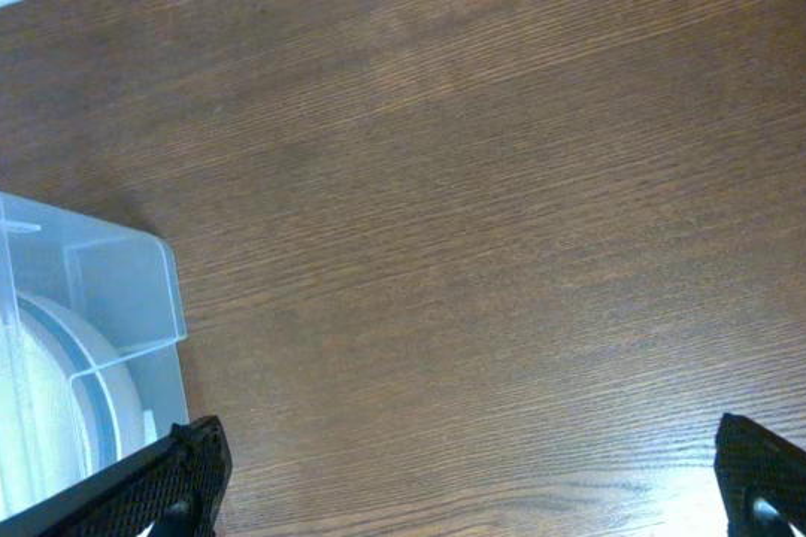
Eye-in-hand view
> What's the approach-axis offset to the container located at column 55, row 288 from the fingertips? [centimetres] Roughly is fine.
21
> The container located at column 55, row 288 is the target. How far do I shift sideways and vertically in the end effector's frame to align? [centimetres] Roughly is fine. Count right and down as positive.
-27, 8
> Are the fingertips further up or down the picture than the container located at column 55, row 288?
down
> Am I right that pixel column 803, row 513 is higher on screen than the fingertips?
no
